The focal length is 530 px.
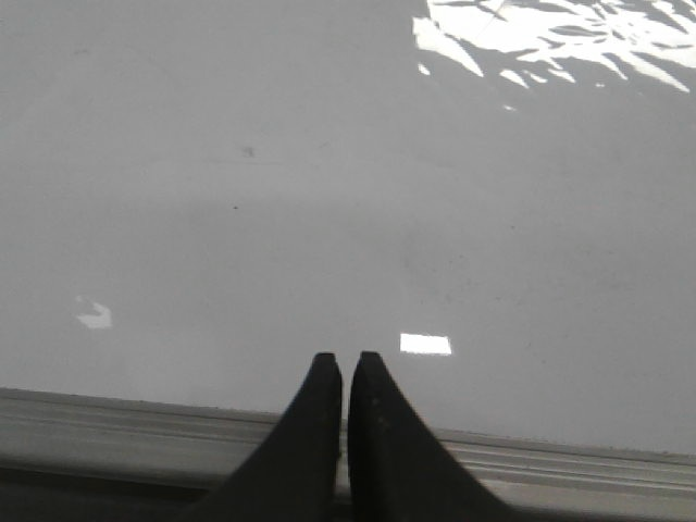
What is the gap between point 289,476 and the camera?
70mm

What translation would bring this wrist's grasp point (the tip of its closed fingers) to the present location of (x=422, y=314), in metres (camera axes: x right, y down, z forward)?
(0.021, -0.012, 0.031)

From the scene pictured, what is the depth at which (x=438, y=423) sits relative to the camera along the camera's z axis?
146 millimetres

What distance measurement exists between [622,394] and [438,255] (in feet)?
0.201

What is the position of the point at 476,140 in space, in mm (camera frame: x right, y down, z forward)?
(38, -30, 161)

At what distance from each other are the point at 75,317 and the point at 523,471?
0.422 ft

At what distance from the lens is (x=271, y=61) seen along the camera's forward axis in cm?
16.5

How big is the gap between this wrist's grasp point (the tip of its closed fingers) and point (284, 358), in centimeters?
3.6

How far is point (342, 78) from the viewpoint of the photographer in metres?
0.164

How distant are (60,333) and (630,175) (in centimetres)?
16.9

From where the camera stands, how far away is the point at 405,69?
0.541ft

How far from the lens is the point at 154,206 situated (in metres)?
0.155

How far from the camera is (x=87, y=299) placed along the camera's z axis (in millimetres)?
151

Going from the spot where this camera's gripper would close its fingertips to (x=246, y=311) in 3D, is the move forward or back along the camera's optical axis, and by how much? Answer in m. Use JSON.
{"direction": "forward", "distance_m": 0.033}

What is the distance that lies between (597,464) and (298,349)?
84mm

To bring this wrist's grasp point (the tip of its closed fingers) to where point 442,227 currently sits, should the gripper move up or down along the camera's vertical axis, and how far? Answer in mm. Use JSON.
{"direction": "up", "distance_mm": 36}

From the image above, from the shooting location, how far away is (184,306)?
15.0 centimetres

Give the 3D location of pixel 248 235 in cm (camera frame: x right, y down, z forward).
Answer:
(-2.9, -0.1, 15.3)

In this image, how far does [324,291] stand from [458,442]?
53 millimetres

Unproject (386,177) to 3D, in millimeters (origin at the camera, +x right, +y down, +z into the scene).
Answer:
(11, -18, 158)

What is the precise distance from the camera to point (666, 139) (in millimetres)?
161

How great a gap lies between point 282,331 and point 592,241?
0.091m
